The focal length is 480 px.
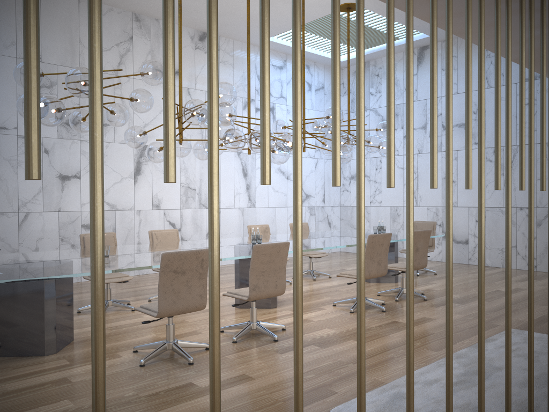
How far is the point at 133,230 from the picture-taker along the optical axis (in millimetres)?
9042

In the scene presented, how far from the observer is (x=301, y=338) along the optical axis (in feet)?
3.69

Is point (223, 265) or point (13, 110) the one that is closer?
point (13, 110)

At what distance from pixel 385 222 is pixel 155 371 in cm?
888

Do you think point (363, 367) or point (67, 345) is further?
point (67, 345)

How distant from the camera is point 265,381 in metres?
3.76

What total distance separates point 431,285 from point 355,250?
485cm

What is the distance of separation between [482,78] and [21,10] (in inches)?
322

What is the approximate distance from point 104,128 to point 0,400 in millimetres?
6049

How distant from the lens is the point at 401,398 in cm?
336

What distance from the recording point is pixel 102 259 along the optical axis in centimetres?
81

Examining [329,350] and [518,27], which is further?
[329,350]

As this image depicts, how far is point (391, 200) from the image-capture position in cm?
1181

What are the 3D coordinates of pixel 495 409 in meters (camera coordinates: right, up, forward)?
(1.48, -1.36, 3.19)

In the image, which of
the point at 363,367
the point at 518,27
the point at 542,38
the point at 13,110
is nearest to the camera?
the point at 363,367

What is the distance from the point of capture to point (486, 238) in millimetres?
10062

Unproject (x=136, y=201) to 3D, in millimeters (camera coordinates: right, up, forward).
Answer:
(-2636, 77, 9078)

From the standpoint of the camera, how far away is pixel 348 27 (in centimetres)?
779

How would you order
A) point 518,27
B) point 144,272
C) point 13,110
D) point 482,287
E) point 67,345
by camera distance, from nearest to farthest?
point 482,287 → point 518,27 → point 67,345 → point 13,110 → point 144,272

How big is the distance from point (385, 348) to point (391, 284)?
3.57m

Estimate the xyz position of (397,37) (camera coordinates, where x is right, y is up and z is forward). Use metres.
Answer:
(2.78, 3.82, 10.80)

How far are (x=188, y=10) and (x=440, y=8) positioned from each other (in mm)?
7259

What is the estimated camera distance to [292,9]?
3.67 ft
